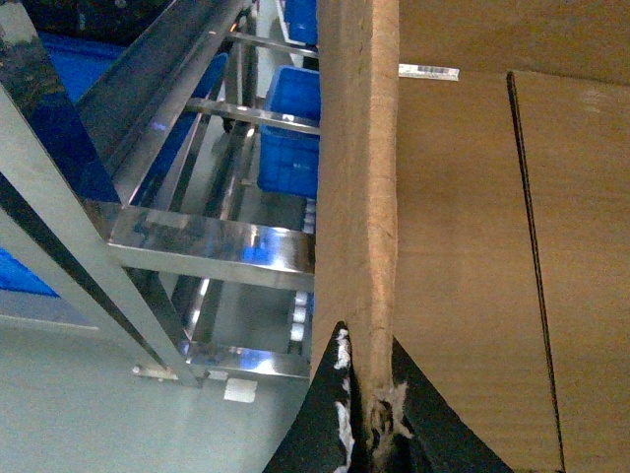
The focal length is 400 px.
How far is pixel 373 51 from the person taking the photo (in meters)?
0.080

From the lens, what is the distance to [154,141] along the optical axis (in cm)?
39.3

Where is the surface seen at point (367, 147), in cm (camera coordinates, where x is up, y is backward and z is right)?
(2.0, -7.8, 0.9)

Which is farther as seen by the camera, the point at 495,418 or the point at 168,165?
the point at 168,165

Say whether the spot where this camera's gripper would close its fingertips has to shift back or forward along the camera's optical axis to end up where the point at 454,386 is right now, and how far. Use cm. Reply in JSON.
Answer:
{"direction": "forward", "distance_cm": 14.5}

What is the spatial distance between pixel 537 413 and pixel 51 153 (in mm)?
328

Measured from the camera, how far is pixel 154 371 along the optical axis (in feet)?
2.575

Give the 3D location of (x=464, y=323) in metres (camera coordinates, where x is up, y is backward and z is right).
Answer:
(-0.050, -0.258, 0.091)

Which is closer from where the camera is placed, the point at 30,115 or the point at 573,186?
the point at 30,115

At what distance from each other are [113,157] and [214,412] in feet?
2.185

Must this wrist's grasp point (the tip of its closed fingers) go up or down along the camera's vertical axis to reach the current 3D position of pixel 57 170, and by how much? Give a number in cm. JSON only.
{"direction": "up", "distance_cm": 6.7}

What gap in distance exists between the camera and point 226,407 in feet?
2.837

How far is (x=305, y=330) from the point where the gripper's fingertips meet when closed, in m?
0.665

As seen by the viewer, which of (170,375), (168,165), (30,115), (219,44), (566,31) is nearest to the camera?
(30,115)

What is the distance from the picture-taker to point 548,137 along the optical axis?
0.306 metres

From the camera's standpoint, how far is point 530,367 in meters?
0.253

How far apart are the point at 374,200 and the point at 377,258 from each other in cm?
1.1

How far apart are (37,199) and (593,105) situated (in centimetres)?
41.4

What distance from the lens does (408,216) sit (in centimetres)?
28.0

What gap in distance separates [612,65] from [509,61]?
0.081 meters

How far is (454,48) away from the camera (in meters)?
0.302

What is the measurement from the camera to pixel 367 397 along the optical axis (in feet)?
0.237

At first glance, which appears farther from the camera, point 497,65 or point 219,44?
point 219,44

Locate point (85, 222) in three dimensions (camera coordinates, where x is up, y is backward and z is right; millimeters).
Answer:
(17, -279, -169)

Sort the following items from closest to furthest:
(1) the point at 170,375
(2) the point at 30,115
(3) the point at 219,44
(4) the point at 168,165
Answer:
(2) the point at 30,115, (4) the point at 168,165, (3) the point at 219,44, (1) the point at 170,375

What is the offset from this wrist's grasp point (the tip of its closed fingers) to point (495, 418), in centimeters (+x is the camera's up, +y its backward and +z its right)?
(-8.3, -14.2, 9.6)
